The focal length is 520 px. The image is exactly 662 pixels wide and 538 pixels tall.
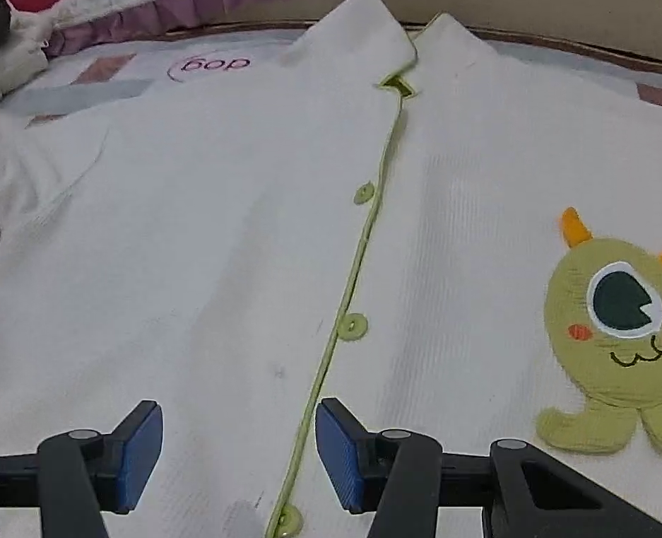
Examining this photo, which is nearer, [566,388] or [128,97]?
[566,388]

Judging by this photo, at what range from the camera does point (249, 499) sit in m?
0.206

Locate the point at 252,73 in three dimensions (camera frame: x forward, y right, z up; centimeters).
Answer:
(47.1, -6.8, 18.3)

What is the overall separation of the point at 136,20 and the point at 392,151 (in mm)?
451

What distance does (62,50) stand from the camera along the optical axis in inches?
25.57

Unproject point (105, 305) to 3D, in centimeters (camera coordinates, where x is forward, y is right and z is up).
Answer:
(30.0, -13.6, -2.1)

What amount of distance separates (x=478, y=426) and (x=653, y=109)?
1.001ft

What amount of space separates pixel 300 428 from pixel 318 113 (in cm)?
24.7

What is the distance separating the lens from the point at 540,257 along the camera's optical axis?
277 millimetres

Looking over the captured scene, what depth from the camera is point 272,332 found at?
0.269 m

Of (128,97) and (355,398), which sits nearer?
(355,398)

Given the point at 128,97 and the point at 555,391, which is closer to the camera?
the point at 555,391

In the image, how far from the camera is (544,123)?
0.350 metres

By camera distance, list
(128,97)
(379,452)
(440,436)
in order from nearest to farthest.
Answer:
(379,452) → (440,436) → (128,97)

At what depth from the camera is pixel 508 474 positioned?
3.25 inches

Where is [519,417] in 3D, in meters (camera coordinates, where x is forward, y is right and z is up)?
(0.222, 0.087, -0.064)

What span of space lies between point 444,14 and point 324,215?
27.8 centimetres

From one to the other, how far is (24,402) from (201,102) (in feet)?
0.980

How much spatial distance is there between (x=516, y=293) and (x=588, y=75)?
26.9 centimetres

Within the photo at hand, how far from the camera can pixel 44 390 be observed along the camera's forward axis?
0.260 m

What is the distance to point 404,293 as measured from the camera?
0.274 meters

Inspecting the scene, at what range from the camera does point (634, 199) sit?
11.63 inches

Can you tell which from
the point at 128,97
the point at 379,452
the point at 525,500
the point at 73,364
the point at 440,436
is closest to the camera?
the point at 525,500
